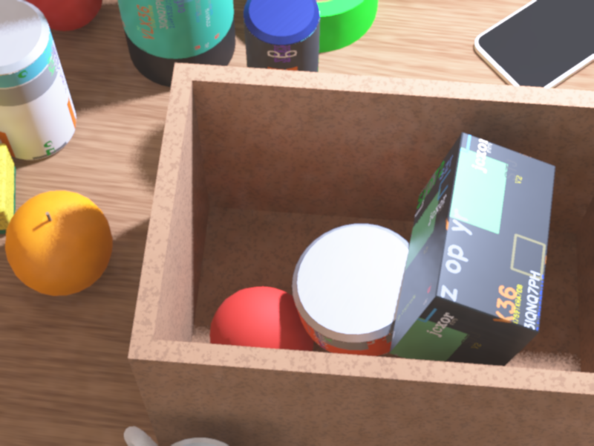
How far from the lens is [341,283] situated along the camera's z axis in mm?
745

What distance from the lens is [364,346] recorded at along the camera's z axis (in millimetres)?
733

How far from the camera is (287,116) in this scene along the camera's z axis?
758 millimetres

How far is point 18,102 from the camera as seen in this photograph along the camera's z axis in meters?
0.828

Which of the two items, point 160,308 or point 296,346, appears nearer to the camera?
point 160,308

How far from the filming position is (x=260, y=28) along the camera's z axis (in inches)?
31.24

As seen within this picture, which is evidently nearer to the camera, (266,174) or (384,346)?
(384,346)

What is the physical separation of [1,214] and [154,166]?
0.124 meters

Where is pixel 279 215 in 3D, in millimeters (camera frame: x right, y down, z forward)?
(-13, -6, 875)

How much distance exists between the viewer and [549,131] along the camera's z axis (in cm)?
74.9

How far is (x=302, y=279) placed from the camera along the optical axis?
0.751 m

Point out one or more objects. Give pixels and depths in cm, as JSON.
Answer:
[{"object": "can", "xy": [351, 288], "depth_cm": 74.2}]

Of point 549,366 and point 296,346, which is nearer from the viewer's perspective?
point 296,346

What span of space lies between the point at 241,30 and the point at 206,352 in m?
0.389

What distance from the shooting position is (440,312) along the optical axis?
0.655m

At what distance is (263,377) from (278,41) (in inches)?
9.93

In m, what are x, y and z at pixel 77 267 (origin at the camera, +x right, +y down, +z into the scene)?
(-0.151, 0.030, 0.801)

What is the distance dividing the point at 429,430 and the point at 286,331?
116mm
